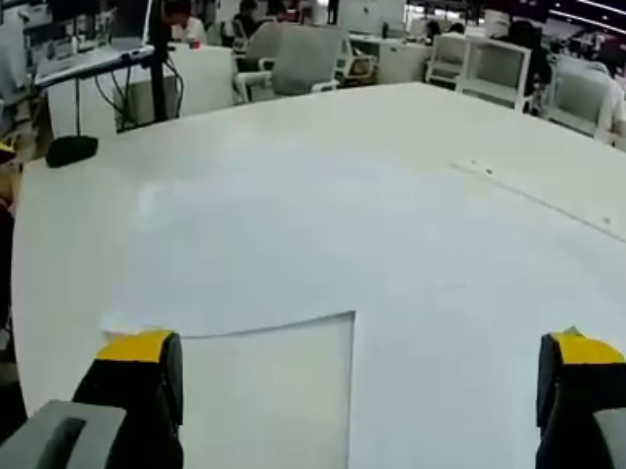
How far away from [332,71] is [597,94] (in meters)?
1.795

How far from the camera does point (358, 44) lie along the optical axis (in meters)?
3.519

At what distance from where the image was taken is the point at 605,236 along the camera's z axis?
30.9 centimetres

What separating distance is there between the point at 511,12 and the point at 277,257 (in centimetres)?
308.7

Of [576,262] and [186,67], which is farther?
[186,67]

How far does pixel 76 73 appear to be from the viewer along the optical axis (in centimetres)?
47.6

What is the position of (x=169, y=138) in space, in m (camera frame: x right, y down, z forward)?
(-0.251, -0.155, 0.530)

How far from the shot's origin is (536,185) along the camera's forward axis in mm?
423

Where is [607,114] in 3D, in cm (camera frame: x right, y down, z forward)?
(186.6, -70.9, 146.1)

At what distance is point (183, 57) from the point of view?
1.744 m

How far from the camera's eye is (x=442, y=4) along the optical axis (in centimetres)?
413.9

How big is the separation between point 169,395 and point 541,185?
20.58 inches

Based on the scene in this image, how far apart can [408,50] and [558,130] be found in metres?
2.963

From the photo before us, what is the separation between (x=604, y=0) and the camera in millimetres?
2995

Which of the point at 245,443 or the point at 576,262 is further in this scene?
the point at 576,262

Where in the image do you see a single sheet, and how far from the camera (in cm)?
(427, 429), 16.6 cm

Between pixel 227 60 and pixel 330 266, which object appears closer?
pixel 330 266

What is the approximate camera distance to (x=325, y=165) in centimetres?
44.9
